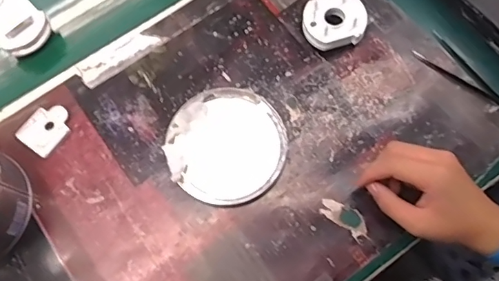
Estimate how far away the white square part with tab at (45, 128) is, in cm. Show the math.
Endpoints: (64, 107), (28, 147)
Actual size ≈ 6.1 cm
Size in pixels = √((64 − 28)² + (147 − 107)²) = 54 px
Focal length ≈ 460 px
Depth = focal length × actual size ÷ size in pixels = 460 × 6.1 ÷ 54 = 52.0 cm
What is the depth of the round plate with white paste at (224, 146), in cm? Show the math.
Endpoints: (161, 146), (287, 146)
Actual size ≈ 13.8 cm
Size in pixels = 287 − 161 = 126 px
Depth = focal length × actual size ÷ size in pixels = 460 × 13.8 ÷ 126 = 50.4 cm
